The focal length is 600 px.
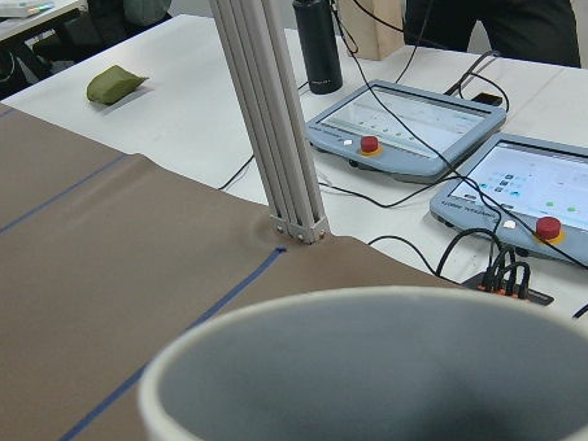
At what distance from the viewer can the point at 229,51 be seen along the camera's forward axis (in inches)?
23.03

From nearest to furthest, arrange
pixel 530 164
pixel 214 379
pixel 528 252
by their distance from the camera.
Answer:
pixel 214 379 < pixel 528 252 < pixel 530 164

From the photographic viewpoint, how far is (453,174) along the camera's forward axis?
0.895 m

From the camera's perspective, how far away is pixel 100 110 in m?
1.403

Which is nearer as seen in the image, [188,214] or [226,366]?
[226,366]

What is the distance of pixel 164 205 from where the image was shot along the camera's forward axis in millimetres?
828

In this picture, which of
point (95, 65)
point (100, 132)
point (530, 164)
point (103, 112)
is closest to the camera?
point (530, 164)

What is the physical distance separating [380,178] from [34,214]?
0.515 m

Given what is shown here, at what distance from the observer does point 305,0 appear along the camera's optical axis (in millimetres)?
1144

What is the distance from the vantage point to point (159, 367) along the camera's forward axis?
11.8cm

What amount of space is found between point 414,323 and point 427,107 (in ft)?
3.110

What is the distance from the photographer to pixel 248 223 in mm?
751

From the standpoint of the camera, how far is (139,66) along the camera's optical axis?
1.584 m

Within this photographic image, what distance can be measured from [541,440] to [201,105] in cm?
125.4

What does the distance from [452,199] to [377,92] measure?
0.371 m

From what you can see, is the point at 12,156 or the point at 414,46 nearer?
the point at 12,156

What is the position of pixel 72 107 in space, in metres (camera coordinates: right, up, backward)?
(-0.518, 0.264, -1.459)

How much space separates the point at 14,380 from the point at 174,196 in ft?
1.042

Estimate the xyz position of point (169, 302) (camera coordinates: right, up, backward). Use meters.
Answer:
(-0.136, -0.091, -0.664)

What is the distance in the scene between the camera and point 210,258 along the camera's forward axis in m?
0.711

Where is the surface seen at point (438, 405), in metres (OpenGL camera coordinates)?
(0.035, -0.045, -0.141)

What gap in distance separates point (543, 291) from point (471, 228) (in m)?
0.111

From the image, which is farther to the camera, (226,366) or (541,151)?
(541,151)
